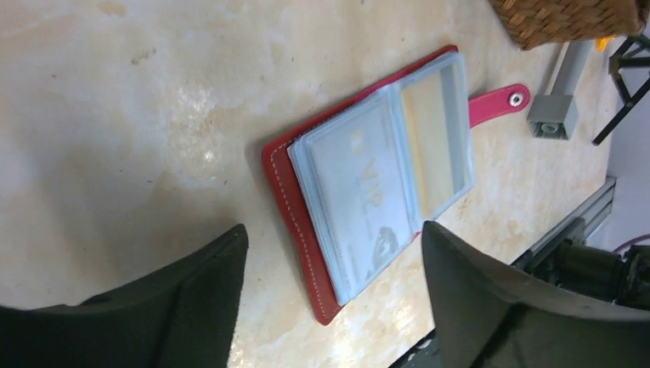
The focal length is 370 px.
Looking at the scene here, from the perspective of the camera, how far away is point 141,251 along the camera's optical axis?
0.424 feet

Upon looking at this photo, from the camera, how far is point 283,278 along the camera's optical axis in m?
0.174

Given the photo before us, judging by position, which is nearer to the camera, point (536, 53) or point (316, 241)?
point (316, 241)

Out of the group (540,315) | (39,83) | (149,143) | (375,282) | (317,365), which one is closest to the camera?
(540,315)

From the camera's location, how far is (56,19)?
0.339ft

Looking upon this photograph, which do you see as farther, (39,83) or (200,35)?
(200,35)

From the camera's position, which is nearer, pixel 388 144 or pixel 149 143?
pixel 149 143

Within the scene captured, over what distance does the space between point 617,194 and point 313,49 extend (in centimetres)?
73.7

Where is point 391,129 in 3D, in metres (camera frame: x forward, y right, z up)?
(0.190, 0.035, 0.028)

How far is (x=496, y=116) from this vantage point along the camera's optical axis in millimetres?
266

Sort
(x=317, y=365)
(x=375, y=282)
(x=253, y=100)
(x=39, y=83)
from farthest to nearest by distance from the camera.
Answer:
(x=375, y=282) → (x=317, y=365) → (x=253, y=100) → (x=39, y=83)

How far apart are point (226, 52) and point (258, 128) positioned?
0.032 meters

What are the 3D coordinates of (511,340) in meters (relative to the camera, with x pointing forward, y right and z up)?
(0.072, 0.037, -0.031)

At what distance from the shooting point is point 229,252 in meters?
0.123

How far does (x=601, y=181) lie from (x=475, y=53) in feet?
1.600

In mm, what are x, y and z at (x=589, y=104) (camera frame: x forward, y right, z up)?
(463, 345, 104)

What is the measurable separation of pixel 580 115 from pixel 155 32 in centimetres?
49.8

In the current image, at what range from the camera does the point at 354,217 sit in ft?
0.607

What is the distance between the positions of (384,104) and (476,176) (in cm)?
14.0

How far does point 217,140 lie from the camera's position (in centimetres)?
14.1

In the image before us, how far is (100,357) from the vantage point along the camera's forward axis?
0.188ft

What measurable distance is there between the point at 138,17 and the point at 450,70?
16.7 cm

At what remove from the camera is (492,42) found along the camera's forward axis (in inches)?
10.50
